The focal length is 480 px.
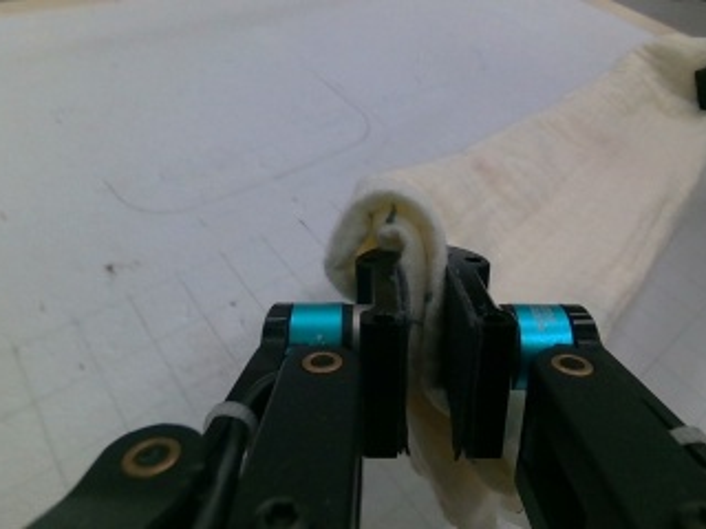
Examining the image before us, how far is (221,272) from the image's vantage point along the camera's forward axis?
0.662 feet

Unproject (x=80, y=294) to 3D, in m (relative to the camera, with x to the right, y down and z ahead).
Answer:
(-0.105, 0.011, 0.188)

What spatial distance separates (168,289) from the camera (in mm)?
193

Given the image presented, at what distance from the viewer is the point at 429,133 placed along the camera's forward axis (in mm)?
286

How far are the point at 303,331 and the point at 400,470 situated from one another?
94 mm

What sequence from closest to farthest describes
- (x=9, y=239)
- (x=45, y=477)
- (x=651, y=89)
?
(x=45, y=477) < (x=9, y=239) < (x=651, y=89)

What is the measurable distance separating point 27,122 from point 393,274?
249mm

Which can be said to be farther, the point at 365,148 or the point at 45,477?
the point at 365,148

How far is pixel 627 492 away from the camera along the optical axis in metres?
0.046

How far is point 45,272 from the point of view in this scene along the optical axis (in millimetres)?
193

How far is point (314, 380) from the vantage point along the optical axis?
0.219 feet

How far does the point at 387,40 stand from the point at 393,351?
33.8 centimetres

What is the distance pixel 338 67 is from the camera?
0.326 m

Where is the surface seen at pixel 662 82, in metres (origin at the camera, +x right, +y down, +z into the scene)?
(0.163, -0.096, 0.244)

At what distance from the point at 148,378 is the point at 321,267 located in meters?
0.080

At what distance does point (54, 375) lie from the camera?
166 millimetres

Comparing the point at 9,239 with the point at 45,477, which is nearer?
the point at 45,477
